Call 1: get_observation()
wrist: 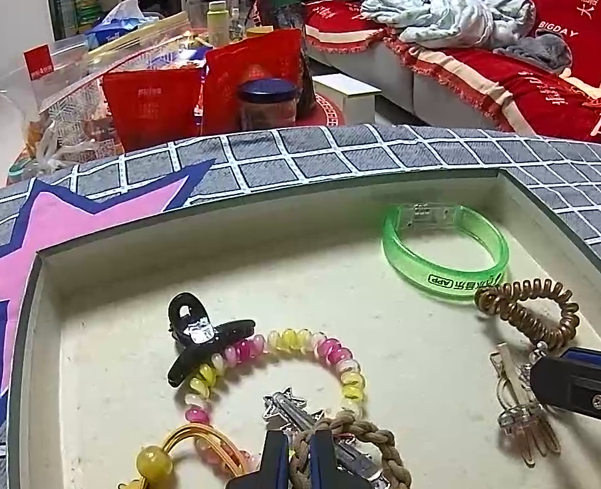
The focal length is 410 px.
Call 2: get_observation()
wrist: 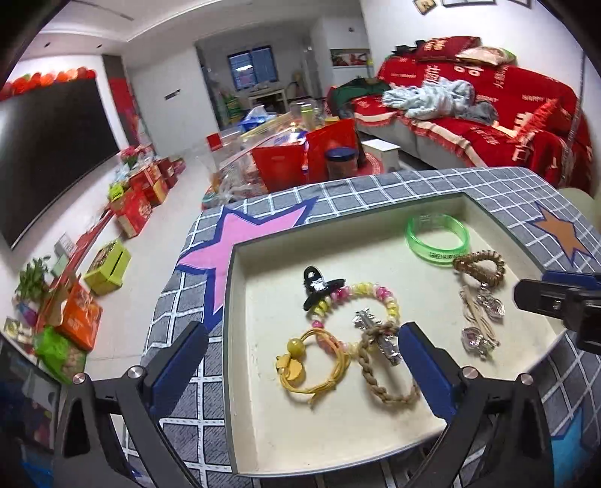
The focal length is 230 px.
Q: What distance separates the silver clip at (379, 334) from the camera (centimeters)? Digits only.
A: 14.8
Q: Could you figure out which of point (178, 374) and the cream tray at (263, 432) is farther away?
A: cream tray at (263, 432)
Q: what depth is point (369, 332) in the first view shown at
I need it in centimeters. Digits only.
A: 18.3
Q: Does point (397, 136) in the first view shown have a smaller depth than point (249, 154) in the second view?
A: yes
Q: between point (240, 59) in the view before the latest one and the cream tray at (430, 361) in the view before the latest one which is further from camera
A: point (240, 59) in the view before the latest one
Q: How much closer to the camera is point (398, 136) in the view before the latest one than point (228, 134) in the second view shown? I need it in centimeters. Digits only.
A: 35.8
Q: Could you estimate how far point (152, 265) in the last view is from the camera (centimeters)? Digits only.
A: 127.7
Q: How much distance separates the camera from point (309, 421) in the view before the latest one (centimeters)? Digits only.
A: 14.1
